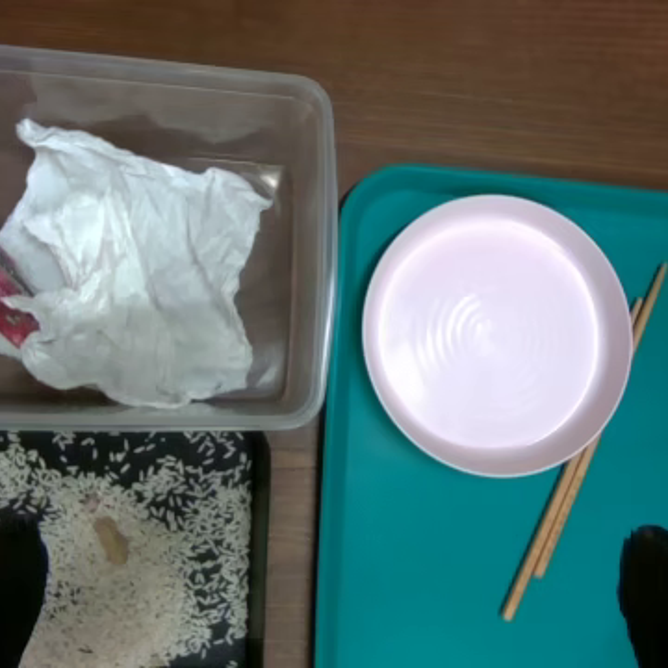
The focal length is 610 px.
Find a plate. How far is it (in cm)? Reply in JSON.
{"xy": [496, 323], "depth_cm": 41.8}
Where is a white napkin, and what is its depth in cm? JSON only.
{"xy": [125, 238], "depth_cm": 37.4}
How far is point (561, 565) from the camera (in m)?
0.411
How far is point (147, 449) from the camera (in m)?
0.378
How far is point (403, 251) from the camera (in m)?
0.403
